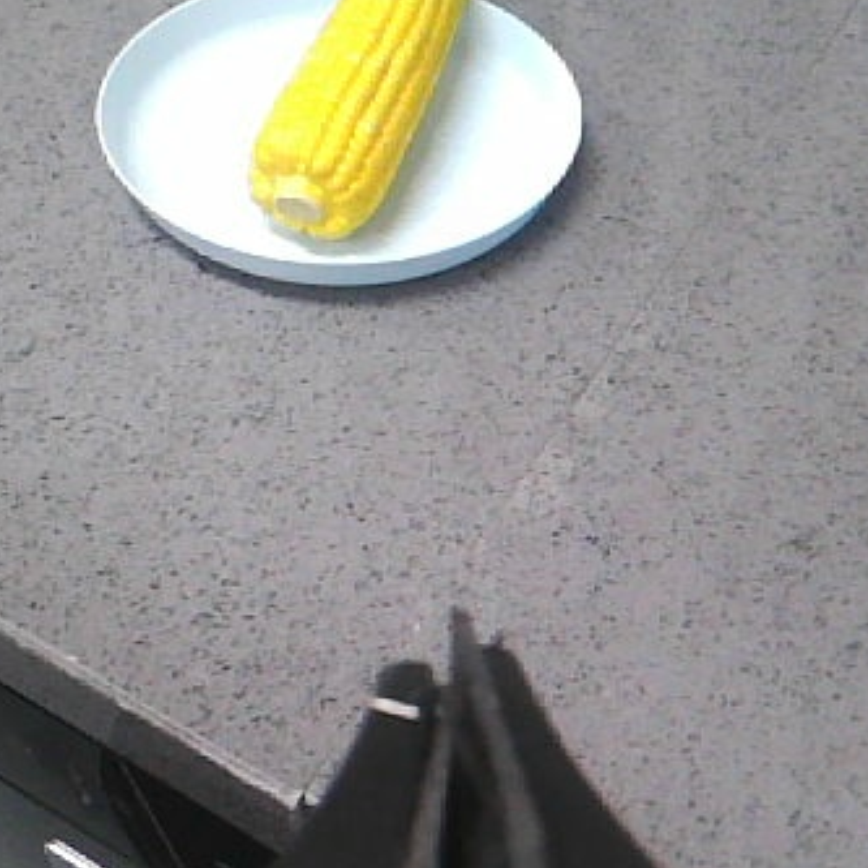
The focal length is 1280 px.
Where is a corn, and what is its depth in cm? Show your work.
Pixel: (332, 142)
Edges: (314, 41), (428, 98)
Size in the image = √((428 − 314)² + (98 − 41)²) = 127 px
True size ≈ 4.6 cm
Depth = focal length × true size ÷ size in the image = 1280 × 4.6 ÷ 127 = 46.4 cm
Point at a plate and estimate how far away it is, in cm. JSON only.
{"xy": [188, 89], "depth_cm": 51.7}
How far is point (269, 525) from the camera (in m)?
0.385
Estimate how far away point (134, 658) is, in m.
0.354
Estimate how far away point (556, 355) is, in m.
0.436
